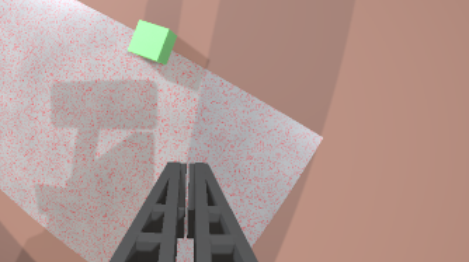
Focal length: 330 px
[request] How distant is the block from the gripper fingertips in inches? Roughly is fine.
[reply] 6 inches.
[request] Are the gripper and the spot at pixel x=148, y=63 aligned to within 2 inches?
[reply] Yes.
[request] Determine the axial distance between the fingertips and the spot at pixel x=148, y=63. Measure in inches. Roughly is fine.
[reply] 7 inches.
